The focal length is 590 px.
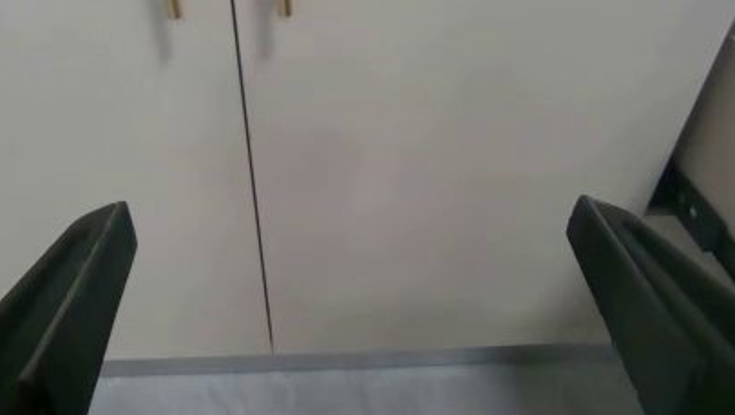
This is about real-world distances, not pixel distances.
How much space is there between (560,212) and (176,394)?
524mm

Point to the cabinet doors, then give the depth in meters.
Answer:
(460, 127), 0.490 meters

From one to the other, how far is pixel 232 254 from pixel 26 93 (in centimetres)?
22.7

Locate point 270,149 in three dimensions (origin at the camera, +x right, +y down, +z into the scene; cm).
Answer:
(-8.2, -4.8, 48.4)

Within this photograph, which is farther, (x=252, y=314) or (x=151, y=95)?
(x=252, y=314)

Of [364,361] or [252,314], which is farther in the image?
[364,361]

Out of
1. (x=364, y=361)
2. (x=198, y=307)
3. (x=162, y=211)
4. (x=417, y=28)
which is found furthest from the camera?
(x=364, y=361)

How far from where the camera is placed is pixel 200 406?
72.7cm

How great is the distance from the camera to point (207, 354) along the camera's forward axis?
0.655 metres

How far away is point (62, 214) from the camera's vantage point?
1.661ft

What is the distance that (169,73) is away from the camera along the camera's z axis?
0.431 meters

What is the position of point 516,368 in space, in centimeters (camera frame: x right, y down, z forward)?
(19.6, 21.4, 78.5)

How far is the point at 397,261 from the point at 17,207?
359 mm

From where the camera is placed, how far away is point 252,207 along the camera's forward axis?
52.3 centimetres

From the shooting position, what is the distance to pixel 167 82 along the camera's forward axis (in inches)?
17.13

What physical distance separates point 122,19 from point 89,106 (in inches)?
3.12

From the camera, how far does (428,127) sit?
48.6cm

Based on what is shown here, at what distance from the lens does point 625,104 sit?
0.493 m
